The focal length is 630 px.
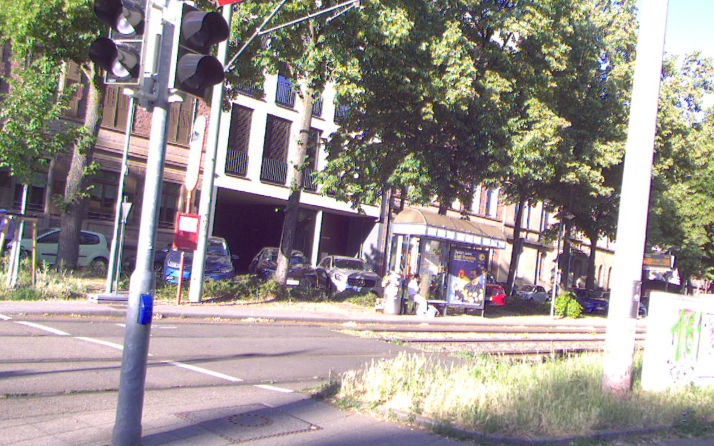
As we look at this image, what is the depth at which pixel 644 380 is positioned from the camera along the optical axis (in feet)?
24.8

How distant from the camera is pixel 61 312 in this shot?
10.6m

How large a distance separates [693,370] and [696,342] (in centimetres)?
36

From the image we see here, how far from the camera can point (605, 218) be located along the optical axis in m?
37.8

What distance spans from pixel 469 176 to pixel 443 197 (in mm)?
1097

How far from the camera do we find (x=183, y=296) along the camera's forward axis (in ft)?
48.9

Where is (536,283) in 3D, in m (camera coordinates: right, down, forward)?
(14.65, 4.74, 49.85)

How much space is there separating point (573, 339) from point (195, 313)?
1199 centimetres

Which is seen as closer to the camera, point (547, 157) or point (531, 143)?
point (531, 143)

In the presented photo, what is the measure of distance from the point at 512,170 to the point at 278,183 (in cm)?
1617

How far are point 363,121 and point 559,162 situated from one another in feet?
22.4

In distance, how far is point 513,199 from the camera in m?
39.6

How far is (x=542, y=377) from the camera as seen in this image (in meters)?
7.00

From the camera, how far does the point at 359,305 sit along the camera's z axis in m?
18.6

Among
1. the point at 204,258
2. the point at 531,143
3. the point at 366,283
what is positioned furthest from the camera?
the point at 366,283

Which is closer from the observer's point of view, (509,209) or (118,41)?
(118,41)

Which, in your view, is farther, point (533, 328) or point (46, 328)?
point (533, 328)

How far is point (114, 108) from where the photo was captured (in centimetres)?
2695

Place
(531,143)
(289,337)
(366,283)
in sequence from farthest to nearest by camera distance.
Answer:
1. (366,283)
2. (531,143)
3. (289,337)

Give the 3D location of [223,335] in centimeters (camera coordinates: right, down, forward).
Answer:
(-212, 176, 1025)

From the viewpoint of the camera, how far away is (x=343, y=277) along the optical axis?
66.4 ft

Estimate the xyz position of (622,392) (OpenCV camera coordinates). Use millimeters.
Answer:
(3070, 1874, 6909)

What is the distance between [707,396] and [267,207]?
31947 millimetres
